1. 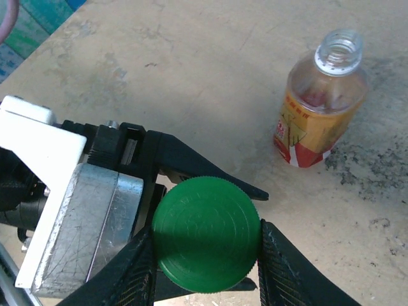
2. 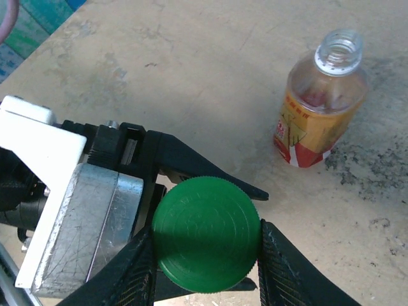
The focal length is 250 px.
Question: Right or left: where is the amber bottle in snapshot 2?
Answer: right

